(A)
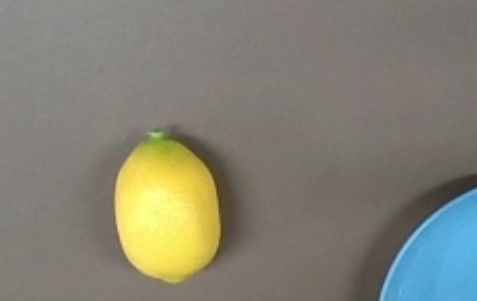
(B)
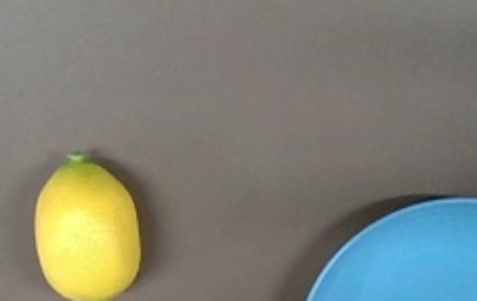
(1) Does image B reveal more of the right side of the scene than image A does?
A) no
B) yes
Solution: B)
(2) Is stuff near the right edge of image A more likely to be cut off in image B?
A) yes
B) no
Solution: B)
